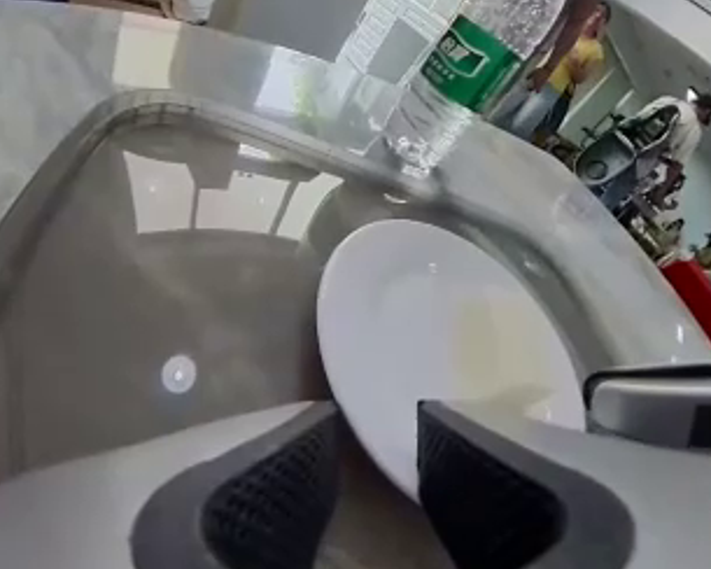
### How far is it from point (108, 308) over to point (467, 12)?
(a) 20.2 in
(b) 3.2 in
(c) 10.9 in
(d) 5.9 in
c

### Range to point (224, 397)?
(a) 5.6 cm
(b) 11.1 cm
b

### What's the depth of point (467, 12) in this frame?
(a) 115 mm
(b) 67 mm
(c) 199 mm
c

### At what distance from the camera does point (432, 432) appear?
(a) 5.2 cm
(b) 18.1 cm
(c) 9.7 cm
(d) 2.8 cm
c

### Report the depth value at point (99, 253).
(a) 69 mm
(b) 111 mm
b

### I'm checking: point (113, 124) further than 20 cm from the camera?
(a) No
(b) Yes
a

